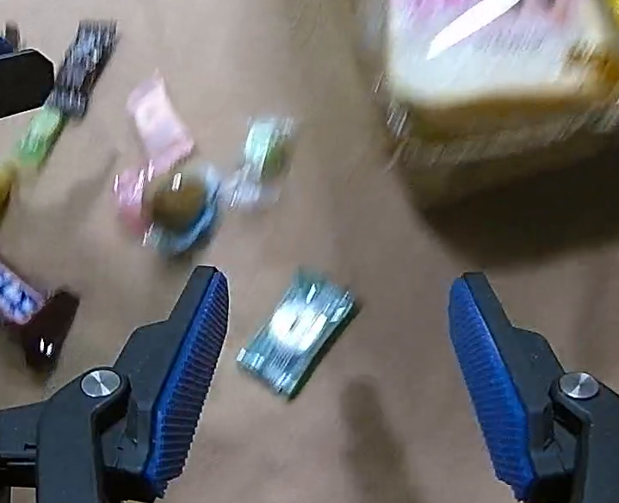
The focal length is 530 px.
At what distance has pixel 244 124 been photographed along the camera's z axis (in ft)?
0.72

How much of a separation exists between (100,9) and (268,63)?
0.386ft

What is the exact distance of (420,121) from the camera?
166 mm

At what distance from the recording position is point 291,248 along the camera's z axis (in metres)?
0.21

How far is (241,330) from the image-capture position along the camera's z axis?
0.671 ft

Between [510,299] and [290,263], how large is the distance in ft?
0.27

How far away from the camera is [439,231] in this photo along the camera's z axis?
0.19m

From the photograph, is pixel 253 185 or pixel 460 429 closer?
pixel 460 429

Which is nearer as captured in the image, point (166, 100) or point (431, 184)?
point (431, 184)

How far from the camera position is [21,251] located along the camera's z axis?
24.1cm

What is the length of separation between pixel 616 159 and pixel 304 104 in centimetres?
12.9

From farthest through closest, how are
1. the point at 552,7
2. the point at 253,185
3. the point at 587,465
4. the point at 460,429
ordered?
1. the point at 253,185
2. the point at 460,429
3. the point at 552,7
4. the point at 587,465

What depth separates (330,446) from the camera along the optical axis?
0.19 m

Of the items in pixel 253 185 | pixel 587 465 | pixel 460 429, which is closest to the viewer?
pixel 587 465

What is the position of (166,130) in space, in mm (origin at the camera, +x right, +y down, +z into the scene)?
(-64, -52, 227)

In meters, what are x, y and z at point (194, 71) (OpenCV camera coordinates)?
(-0.055, -0.082, 0.233)

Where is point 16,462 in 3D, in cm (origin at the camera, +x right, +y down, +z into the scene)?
(-4.5, 3.5, 6.9)

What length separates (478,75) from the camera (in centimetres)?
15.4

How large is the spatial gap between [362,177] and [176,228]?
0.08 m

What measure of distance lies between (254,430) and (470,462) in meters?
0.08

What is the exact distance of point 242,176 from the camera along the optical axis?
0.711 feet

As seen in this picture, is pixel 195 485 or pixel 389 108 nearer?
pixel 389 108
